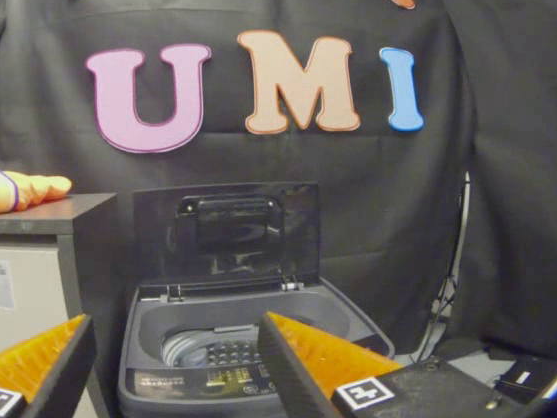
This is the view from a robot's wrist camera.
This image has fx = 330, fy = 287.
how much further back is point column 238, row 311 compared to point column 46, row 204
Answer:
10.0 inches.
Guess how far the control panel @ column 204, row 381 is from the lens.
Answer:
14.3 inches.
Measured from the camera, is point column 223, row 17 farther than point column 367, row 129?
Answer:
No.
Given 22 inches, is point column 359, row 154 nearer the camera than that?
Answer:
No.
